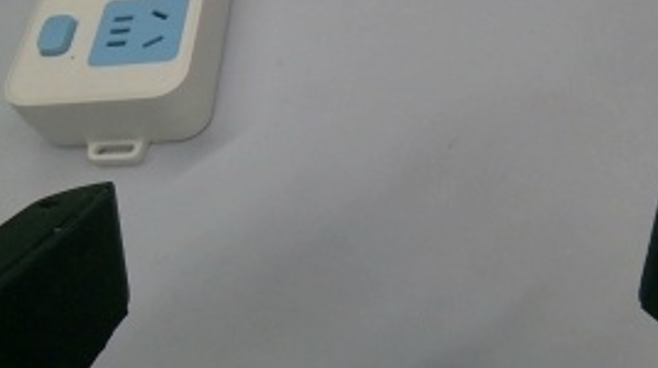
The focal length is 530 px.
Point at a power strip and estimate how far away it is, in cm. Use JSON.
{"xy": [116, 65], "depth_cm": 18.9}
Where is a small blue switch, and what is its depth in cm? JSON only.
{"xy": [60, 28], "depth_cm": 19.9}
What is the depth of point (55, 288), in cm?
7.2
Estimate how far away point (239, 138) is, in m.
0.203
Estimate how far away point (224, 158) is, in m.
0.199
